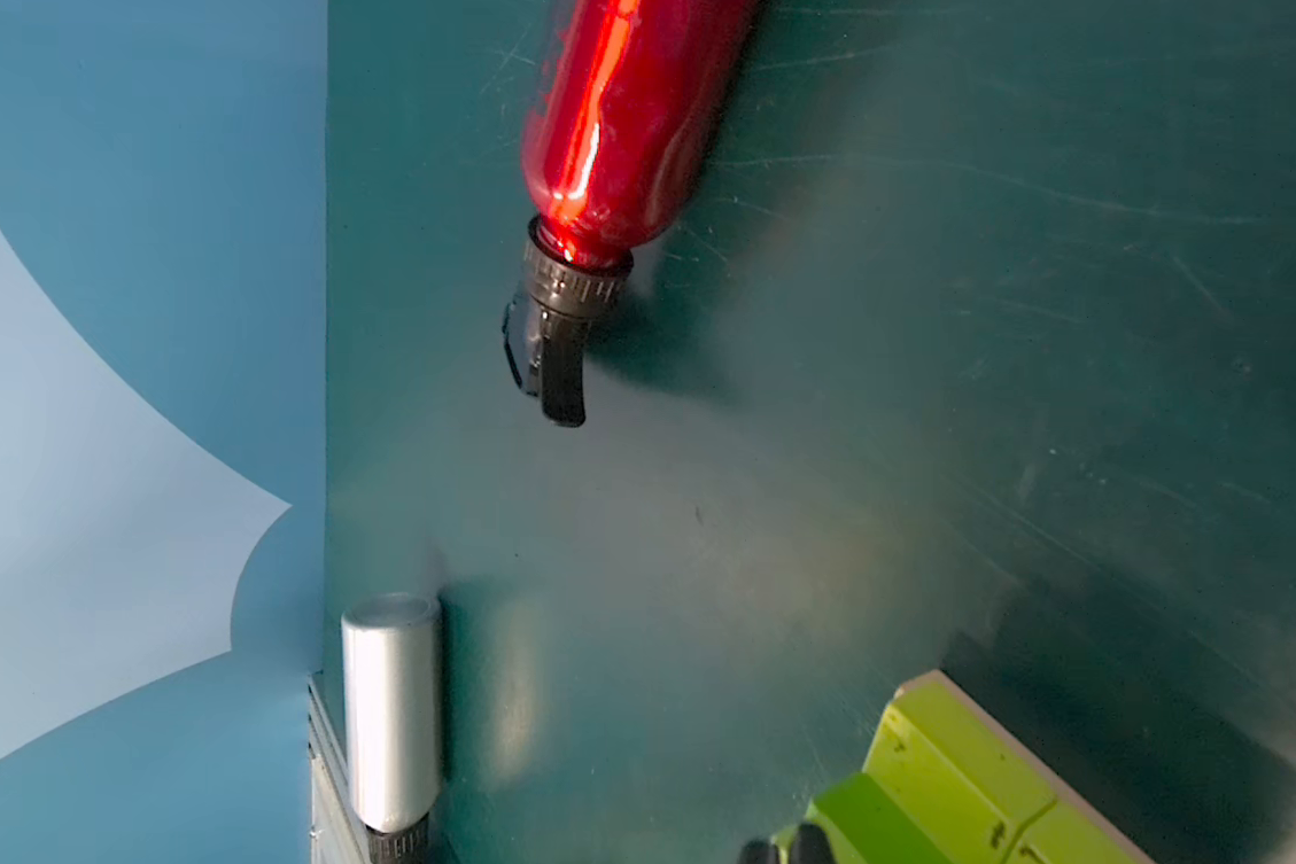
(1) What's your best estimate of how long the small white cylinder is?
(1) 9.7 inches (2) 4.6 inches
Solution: 2
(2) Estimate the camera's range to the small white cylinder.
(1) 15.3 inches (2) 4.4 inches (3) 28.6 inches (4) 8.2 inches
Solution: 1
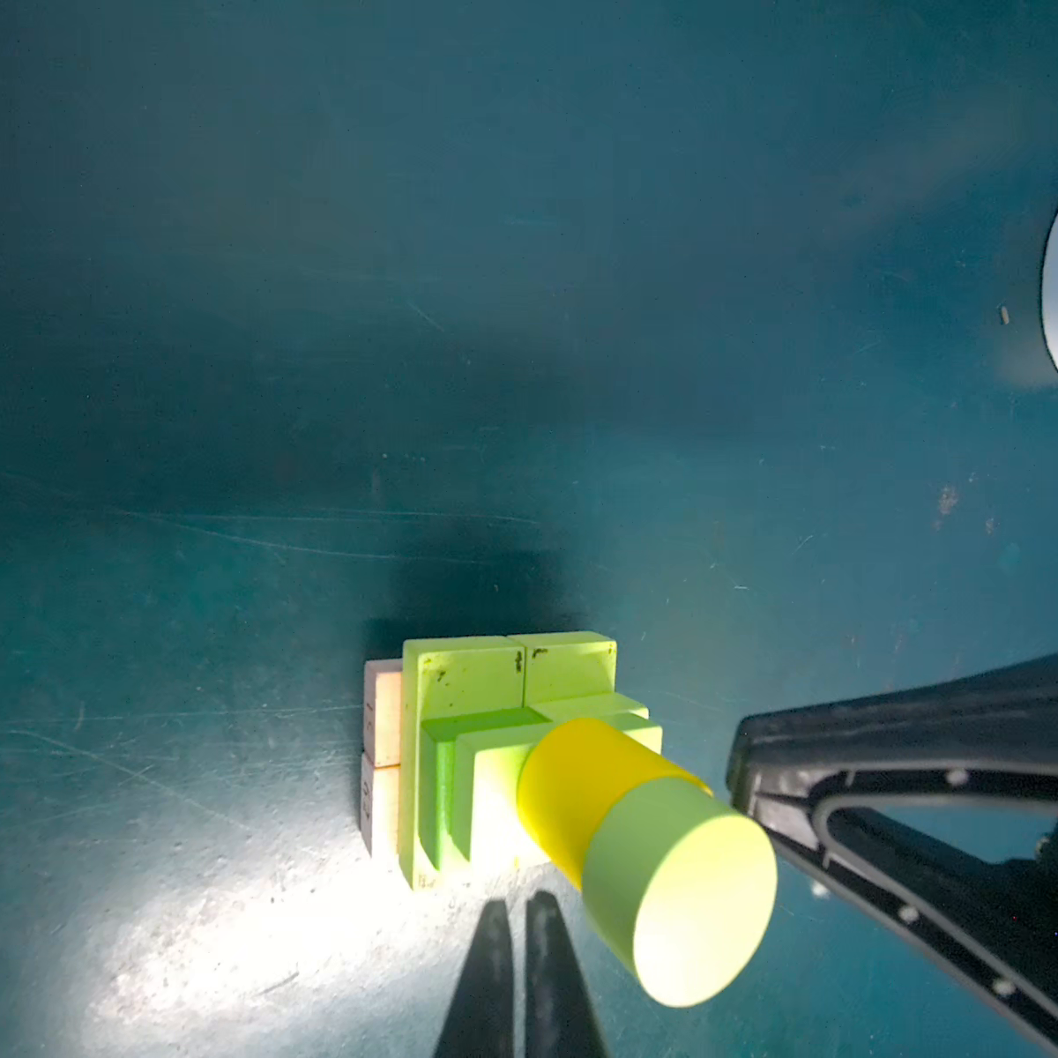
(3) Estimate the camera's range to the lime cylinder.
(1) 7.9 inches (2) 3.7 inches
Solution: 2
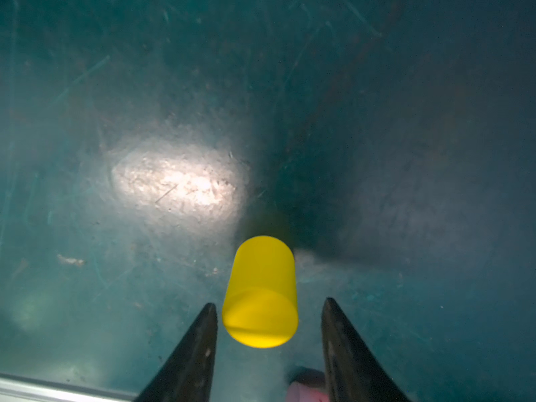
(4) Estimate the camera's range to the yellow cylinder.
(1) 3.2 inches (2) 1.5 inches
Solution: 1
